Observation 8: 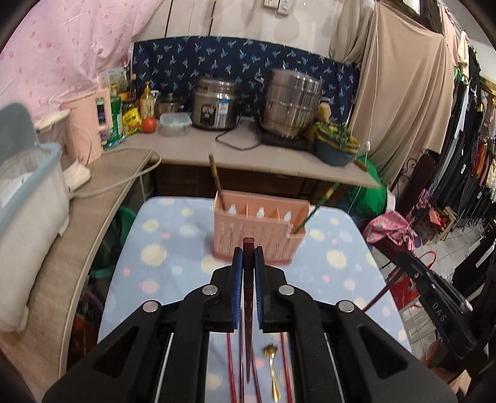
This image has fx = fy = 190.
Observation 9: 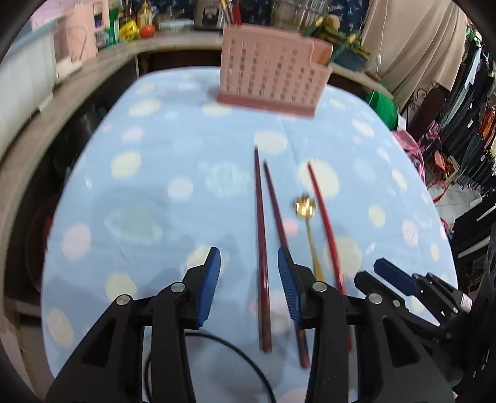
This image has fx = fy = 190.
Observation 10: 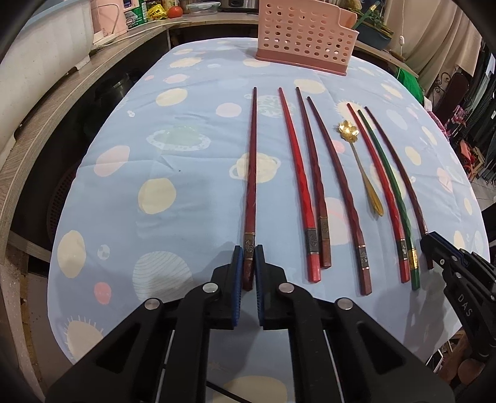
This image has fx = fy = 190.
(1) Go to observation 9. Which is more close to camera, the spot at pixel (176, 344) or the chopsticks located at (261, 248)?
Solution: The spot at pixel (176, 344)
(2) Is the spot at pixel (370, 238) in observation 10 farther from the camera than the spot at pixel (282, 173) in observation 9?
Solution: No
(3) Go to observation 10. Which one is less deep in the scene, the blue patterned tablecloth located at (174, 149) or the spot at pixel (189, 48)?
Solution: The blue patterned tablecloth located at (174, 149)
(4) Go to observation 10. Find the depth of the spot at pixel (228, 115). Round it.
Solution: 20 cm
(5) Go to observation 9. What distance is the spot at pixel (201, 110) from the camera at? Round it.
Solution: 29 cm
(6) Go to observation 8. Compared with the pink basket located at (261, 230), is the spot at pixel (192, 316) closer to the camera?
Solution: Yes
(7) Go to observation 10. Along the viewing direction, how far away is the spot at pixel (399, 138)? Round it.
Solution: 20 cm
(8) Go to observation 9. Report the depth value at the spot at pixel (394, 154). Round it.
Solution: 33 cm
